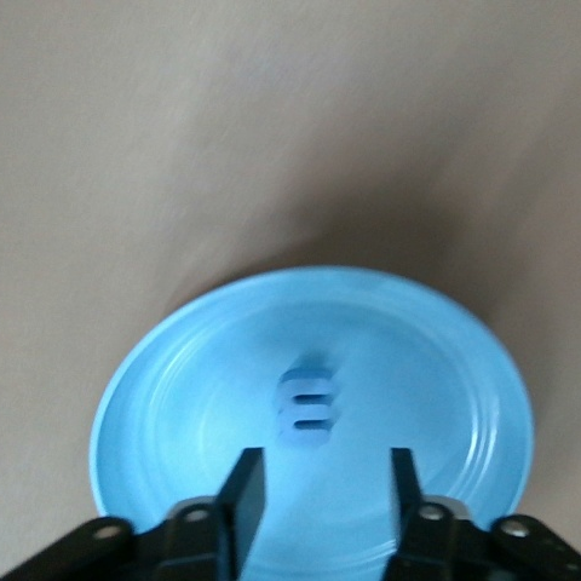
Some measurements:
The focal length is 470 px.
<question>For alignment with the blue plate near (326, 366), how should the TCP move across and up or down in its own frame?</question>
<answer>0.3 cm left, 2.6 cm up.</answer>
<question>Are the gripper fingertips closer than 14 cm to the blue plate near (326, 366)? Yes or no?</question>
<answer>Yes.</answer>
